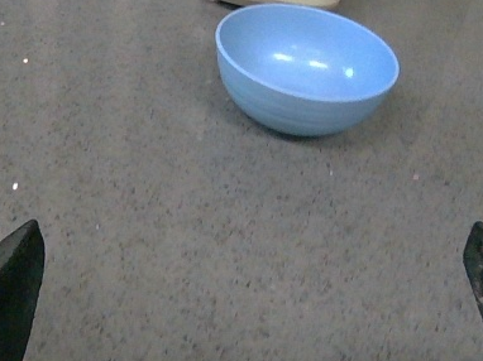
What is the current distance between the fingertips and the blue bowl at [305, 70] (centimeters)? Digits only. 34.1
